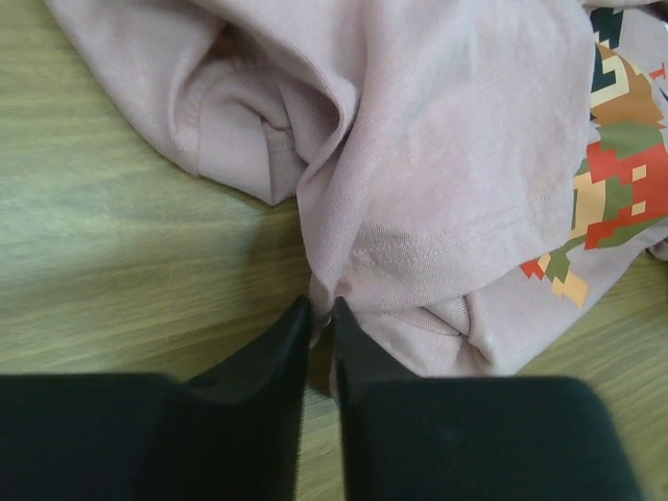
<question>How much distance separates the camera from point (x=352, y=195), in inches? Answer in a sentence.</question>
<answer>The distance between the lens and point (x=352, y=195) is 5.1 in.</answer>
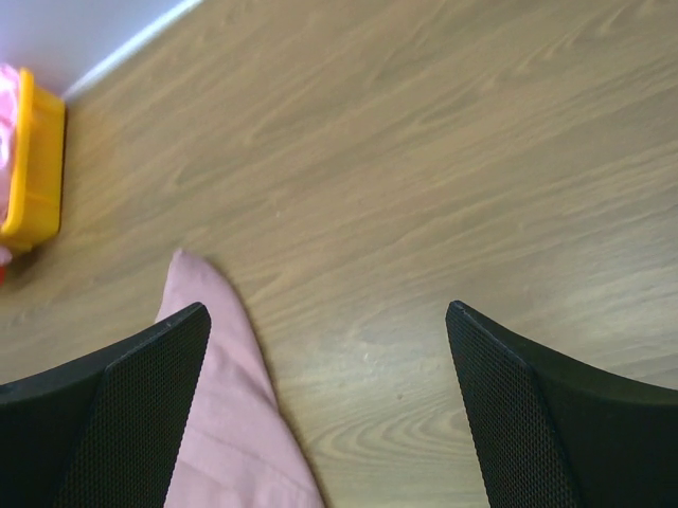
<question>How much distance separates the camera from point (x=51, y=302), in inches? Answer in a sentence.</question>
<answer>The distance between the lens and point (x=51, y=302) is 20.4 in.</answer>
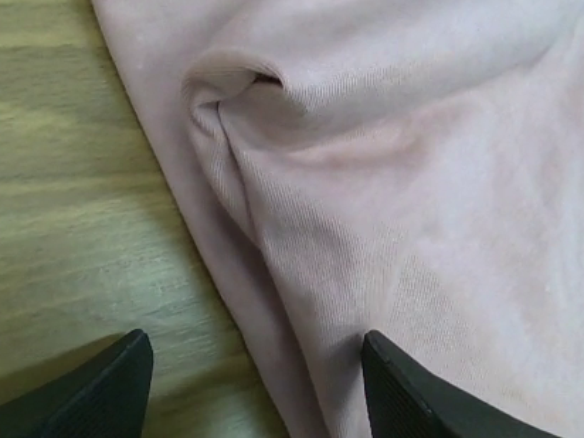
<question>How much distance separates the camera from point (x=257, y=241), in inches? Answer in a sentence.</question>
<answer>The distance between the lens and point (x=257, y=241) is 5.8 in.</answer>
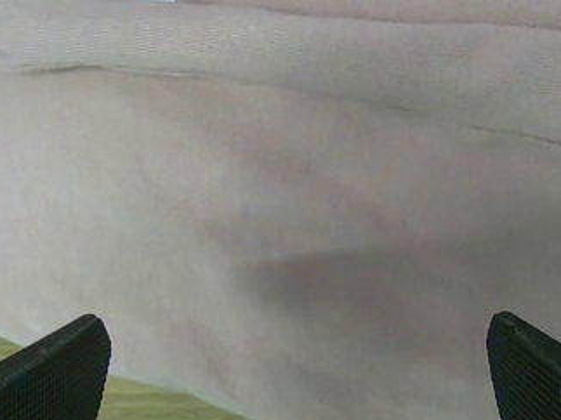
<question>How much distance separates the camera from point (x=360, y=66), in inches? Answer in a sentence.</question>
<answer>The distance between the lens and point (x=360, y=66) is 6.6 in.</answer>
